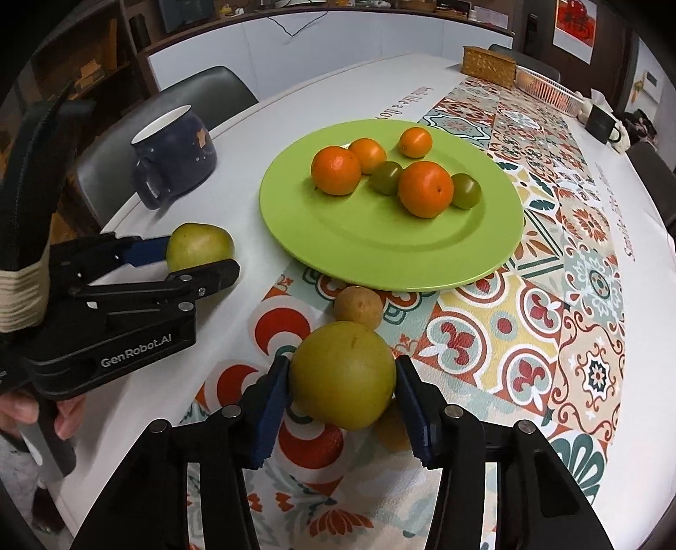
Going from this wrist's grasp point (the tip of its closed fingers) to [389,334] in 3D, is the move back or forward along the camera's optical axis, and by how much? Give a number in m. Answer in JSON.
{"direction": "forward", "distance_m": 0.019}

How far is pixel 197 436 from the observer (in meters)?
0.07

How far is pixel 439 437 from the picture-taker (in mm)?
69

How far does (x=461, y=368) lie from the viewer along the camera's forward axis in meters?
0.13

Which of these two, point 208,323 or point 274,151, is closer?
point 208,323

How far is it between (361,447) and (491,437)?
7.3 centimetres

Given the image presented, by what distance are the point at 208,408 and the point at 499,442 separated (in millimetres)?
150

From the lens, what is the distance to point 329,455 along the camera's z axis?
11.7 cm

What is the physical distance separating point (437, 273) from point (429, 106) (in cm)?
34.0

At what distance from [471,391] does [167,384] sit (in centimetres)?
19.0

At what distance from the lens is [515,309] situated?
14.9cm

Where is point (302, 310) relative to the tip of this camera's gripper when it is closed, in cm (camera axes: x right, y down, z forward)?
(-2.5, -2.5, 3.1)

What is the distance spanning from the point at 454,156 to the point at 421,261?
146 millimetres

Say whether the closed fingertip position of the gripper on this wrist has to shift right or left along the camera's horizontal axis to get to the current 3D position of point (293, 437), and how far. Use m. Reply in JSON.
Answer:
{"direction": "left", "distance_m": 0.027}

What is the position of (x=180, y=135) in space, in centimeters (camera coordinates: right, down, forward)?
(-15.9, -15.4, 18.7)

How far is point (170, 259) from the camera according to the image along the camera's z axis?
0.14 metres

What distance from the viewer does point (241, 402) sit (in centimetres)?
8.3

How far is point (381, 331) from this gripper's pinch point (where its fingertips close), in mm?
33

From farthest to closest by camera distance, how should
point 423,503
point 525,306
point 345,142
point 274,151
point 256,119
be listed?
point 256,119, point 274,151, point 345,142, point 525,306, point 423,503

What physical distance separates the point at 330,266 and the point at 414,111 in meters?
0.32

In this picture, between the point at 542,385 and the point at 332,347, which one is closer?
the point at 332,347

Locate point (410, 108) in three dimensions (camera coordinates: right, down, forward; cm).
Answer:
(10.4, -27.5, 31.2)

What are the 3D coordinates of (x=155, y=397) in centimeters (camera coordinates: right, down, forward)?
(-12.7, 7.3, 13.4)

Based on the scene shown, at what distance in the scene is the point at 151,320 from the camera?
8.2 cm

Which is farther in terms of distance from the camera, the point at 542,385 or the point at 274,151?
the point at 274,151

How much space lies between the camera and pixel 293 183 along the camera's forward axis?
202 millimetres

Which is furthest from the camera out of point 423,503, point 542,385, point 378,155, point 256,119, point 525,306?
point 256,119
